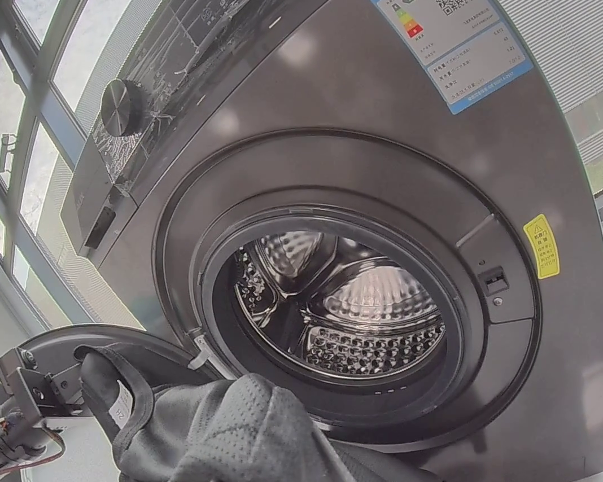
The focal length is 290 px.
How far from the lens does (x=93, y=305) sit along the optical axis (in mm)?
2089

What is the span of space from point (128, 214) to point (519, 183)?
15.90 inches

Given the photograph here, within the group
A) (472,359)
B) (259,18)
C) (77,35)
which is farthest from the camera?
(77,35)

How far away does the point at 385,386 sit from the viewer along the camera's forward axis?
403mm

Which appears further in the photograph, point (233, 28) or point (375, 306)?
point (375, 306)

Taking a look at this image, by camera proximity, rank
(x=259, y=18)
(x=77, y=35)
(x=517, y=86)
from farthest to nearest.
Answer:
(x=77, y=35) > (x=259, y=18) > (x=517, y=86)

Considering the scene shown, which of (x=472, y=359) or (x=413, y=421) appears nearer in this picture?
(x=472, y=359)

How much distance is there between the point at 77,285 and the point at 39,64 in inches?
68.54

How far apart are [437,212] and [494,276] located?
77mm

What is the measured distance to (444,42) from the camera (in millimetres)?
165

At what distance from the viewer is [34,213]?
6.080 ft

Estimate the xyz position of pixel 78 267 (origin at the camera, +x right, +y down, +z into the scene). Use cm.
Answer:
(-176.0, 19.3, 192.5)

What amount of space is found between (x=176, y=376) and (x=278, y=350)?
0.173 metres

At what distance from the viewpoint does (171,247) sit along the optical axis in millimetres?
345

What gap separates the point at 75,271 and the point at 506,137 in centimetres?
268.1

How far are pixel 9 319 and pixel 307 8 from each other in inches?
166.87

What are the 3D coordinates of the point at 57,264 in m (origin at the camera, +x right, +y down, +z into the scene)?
(-2.158, 0.186, 2.077)

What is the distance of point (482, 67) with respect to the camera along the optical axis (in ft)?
0.536

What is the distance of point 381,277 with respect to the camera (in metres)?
0.599

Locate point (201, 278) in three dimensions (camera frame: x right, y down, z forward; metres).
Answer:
(-0.122, 0.045, 0.342)

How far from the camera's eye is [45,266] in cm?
207.5

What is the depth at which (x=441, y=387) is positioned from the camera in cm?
29.3

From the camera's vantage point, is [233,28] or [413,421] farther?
[413,421]
